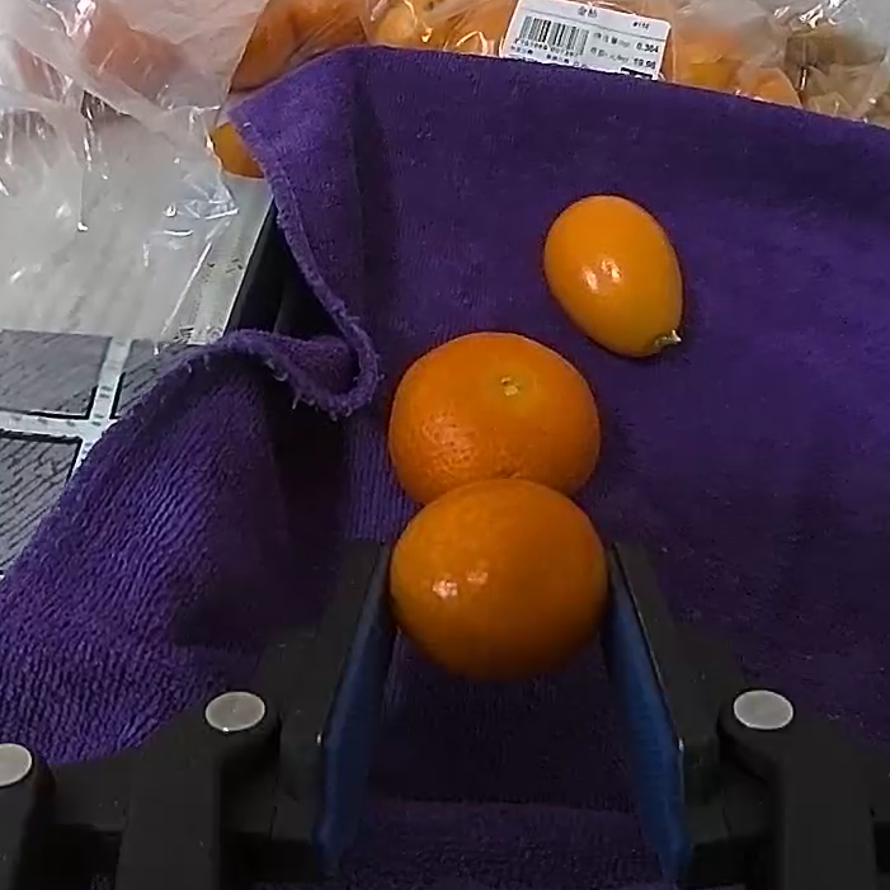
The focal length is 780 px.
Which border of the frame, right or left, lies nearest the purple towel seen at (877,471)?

right

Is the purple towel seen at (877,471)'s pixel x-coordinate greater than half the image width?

yes

